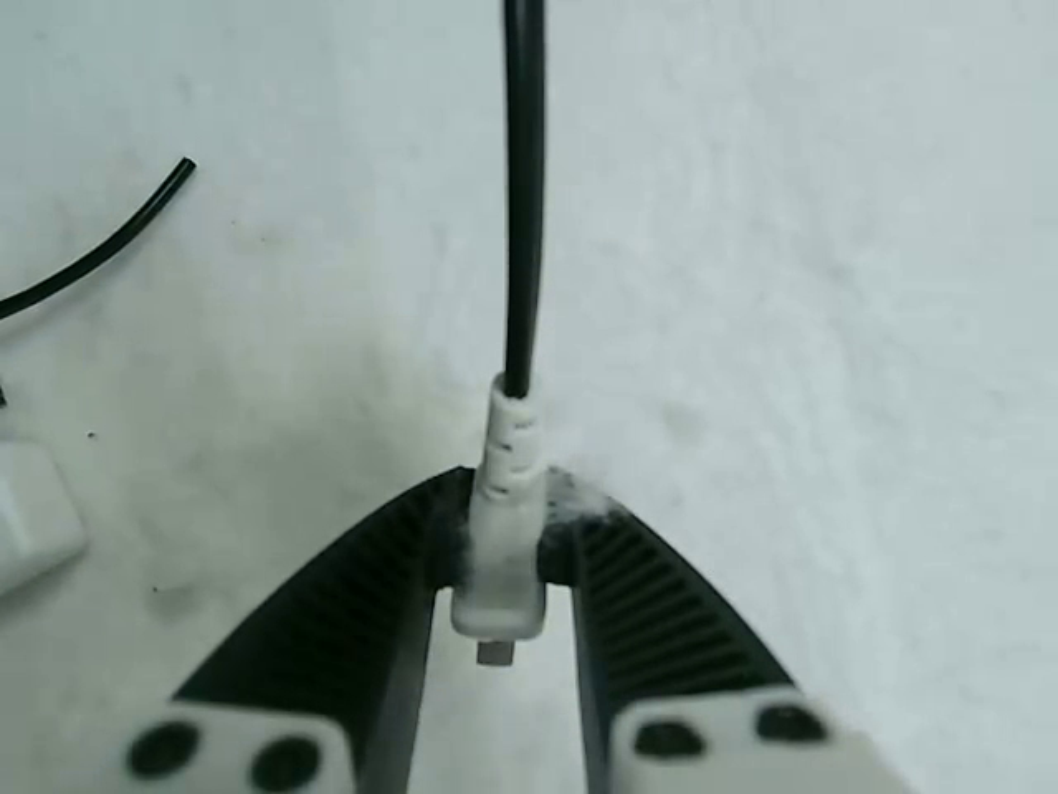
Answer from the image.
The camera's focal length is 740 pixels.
Q1. Suppose the picture is spun 180°: on which side of the white block at [42, 533] does the small grey stub at [498, 657] land, right or left? Return JSON.
A1. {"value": "left"}

Q2. Which way should the wrist shift in the image, left or right, to go from hovering above the white block at [42, 533] to hovering above the small grey stub at [498, 657]? Return JSON.
A2. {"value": "right"}

Q3. Cutting away the image from the bottom up, is the white block at [42, 533] gone before the small grey stub at [498, 657]? Return JSON.
A3. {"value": "no"}

